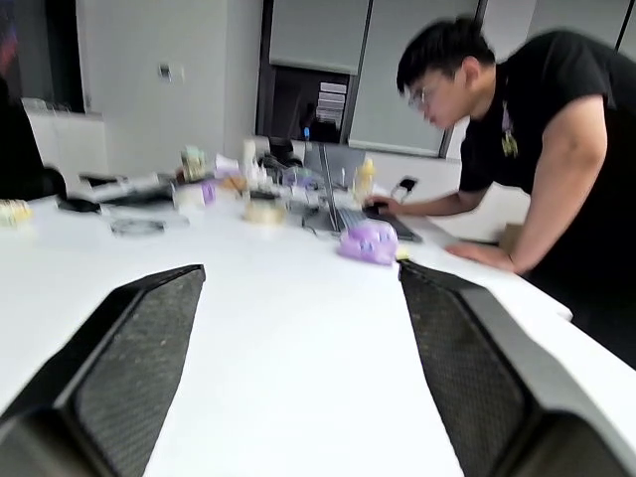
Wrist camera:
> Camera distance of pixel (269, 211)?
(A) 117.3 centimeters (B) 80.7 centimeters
B
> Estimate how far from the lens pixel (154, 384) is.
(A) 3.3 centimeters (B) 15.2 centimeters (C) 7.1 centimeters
C
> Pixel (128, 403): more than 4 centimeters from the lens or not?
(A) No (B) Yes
B
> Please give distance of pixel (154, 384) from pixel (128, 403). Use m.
0.009 meters.
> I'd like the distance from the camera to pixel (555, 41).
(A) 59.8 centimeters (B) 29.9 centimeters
A
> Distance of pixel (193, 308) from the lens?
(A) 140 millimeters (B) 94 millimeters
B
